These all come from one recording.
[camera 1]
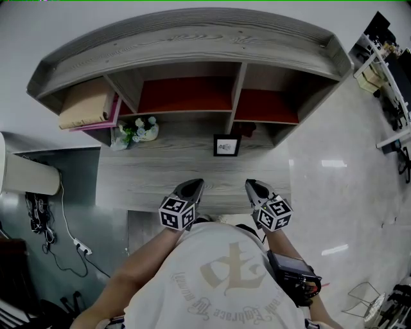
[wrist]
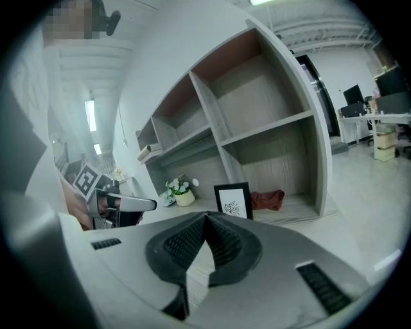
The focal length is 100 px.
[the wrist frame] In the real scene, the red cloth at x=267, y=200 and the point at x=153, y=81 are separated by 105.8 centimetres, point to point.
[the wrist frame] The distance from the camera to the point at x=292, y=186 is 28.9 centimetres.
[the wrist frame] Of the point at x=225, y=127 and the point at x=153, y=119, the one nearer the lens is the point at x=225, y=127.
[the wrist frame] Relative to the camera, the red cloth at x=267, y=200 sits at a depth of 31.0 centimetres.
